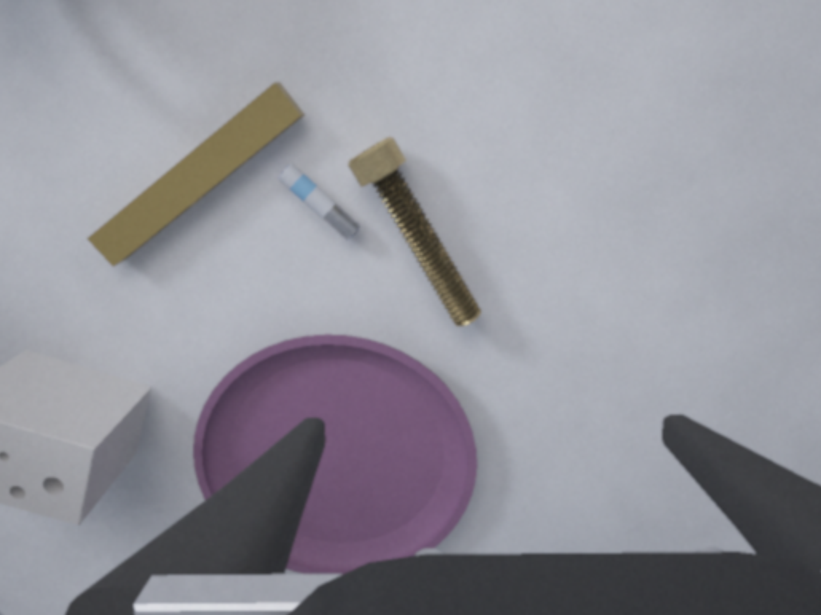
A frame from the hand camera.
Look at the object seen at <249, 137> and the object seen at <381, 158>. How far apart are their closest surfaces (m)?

Roughly 0.029m

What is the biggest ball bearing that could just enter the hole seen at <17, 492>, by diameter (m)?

Roughly 0.007m

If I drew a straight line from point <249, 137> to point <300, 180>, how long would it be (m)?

Roughly 0.030m

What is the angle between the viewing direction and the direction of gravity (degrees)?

Roughly 21 degrees

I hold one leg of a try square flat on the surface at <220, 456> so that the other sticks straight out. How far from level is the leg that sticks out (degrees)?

Roughly 68 degrees

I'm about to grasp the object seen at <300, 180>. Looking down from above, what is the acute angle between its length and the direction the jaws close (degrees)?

Roughly 44 degrees

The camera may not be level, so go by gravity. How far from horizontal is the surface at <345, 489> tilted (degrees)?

Roughly 0 degrees

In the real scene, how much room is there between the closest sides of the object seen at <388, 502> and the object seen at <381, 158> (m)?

Roughly 0.027m

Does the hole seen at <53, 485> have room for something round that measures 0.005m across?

Yes

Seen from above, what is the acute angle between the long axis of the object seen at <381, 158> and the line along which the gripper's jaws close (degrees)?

Roughly 61 degrees

